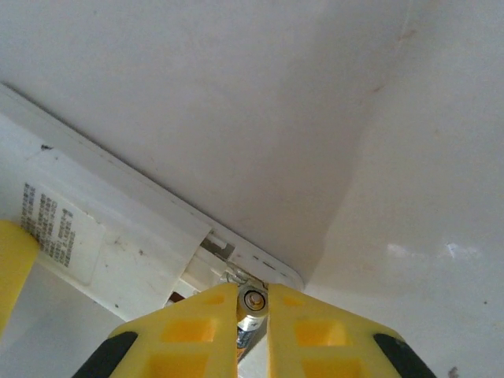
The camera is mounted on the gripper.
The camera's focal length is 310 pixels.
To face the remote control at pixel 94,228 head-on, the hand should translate 4.9 centimeters to the left and 1.9 centimeters up.
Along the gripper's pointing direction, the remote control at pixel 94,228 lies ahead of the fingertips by 0.9 centimeters.
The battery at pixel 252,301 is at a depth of 8.8 centimeters.
